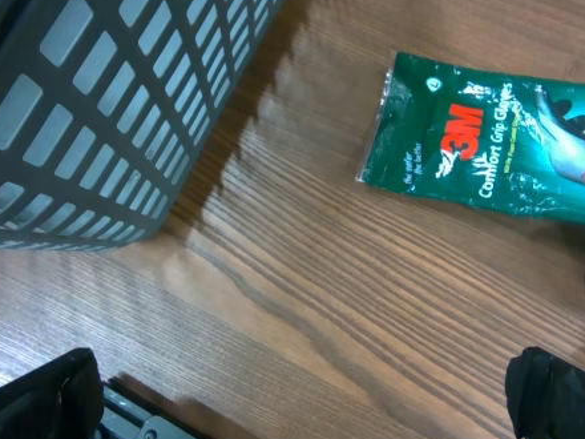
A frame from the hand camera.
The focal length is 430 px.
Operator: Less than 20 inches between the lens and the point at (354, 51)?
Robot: yes
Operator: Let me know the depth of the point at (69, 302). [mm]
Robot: The depth is 382 millimeters.
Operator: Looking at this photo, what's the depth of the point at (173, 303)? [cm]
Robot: Estimated at 38 centimeters.
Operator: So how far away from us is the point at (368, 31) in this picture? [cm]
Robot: 42 centimeters, roughly.
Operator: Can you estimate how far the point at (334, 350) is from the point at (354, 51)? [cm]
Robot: Roughly 28 centimeters in a straight line.
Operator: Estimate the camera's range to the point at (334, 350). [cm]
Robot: That's 36 centimeters.
